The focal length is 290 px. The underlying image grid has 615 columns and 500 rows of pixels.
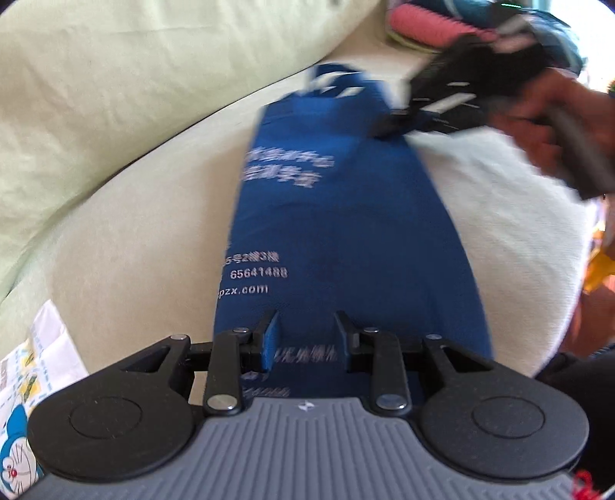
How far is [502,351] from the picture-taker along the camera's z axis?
0.157m

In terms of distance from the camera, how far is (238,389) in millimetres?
66

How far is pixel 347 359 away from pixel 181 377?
5.7cm

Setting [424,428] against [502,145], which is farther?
[502,145]

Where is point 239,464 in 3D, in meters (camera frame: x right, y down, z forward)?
(-0.013, 0.039, 0.042)

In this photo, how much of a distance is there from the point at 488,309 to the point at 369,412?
16.2 centimetres

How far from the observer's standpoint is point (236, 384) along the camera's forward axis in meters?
0.069

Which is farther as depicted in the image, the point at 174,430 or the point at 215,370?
the point at 215,370

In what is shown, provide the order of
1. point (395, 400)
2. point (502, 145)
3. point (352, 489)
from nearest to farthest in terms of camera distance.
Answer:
point (352, 489), point (395, 400), point (502, 145)

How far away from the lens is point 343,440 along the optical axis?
48 mm

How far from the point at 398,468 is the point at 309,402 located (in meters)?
0.028

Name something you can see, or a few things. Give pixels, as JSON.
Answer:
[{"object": "back cushion", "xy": [115, 85]}, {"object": "shopping bag", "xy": [338, 230]}, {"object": "cartoon-printed paper packet", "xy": [34, 388]}, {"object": "sofa cushion", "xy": [127, 245]}]

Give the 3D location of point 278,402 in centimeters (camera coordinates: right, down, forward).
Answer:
(-0.7, 3.6, 6.3)

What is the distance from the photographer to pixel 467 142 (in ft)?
0.894

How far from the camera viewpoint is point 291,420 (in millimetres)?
54

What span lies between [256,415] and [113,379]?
4.2cm

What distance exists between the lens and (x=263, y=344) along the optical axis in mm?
98

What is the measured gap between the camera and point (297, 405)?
6.1 cm
